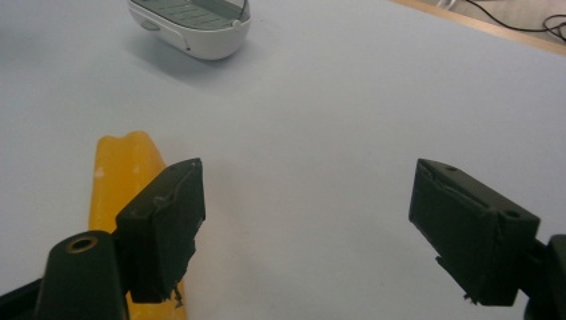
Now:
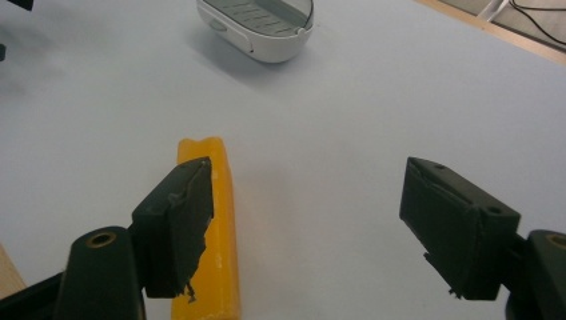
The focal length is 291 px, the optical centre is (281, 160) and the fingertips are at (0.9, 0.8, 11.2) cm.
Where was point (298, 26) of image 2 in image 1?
[233, 18]
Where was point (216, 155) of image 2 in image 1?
[140, 149]
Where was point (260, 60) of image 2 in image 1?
[201, 58]
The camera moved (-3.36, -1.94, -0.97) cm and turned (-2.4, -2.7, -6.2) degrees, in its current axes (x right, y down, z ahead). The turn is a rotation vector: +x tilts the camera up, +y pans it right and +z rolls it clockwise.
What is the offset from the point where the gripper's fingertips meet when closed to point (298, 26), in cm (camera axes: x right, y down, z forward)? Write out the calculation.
Same point in image 1: (233, 18)
Lens distortion: small
Without the rotation = (233, 18) rotated by (2.4, 2.7, 6.2) degrees = (263, 0)
Parallax in x = 263 − 298 = -35 px
Pixels from centre = 263 − 281 = -18 px
Depth = (focal length × move right − pixels from centre × move ahead) ÷ parallax = (291 × (-3.36) − (-18) × (-0.97)) ÷ (-35) = (-977.76 − 17.46) ÷ (-35) = -995.22 ÷ (-35) = 28.4 cm
Right of the camera ≈ 1.6 cm
Down from the camera ≈ -13.3 cm
Offset = (right, down, depth) − fingertips = (1.6, -13.3, 28.4) − (0.9, 0.8, 11.2) = (0.7, -14.1, 17.2) cm
Between the fingers? no
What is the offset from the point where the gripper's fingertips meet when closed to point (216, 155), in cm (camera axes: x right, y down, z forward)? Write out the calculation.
Same point in image 1: (140, 149)
Lens distortion: small
Without the rotation = (140, 149) rotated by (2.4, 2.7, 6.2) degrees = (159, 123)
Parallax in x = 159 − 216 = -57 px
Pixels from centre = 159 − 281 = -122 px
Depth = (focal length × move right − pixels from centre × move ahead) ÷ parallax = (291 × (-3.36) − (-122) × (-0.97)) ÷ (-57) = (-977.76 − 118.34) ÷ (-57) = -1096.1 ÷ (-57) = 19.2 cm
Right of the camera = (x − centre x) × depth ÷ focal length = (216 − 281) × 19.2 ÷ 291 = -4.3 cm
Down from the camera = (y − centre y) × depth ÷ focal length = (155 − 160) × 19.2 ÷ 291 = -0.3 cm
Offset = (right, down, depth) − fingertips = (-4.3, -0.3, 19.2) − (0.9, 0.8, 11.2) = (-5.2, -1.1, 8.0) cm
Between the fingers? no
